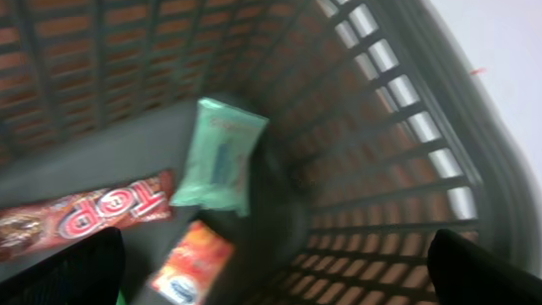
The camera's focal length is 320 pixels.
> what sideways move puts the gripper in line with the basket @ (101, 37)? Roughly is fine.
Left by 109 millimeters.
> How far is the red-orange packet @ (183, 280) from my fingertips? Roughly is fine.
251 millimeters.
> The basket @ (101, 37) — how far ahead of the fingertips along the approach axis? Roughly is fine.
137 millimeters.
> which way in the cam pic up or down so the jaws face the basket @ (101, 37)
Up.
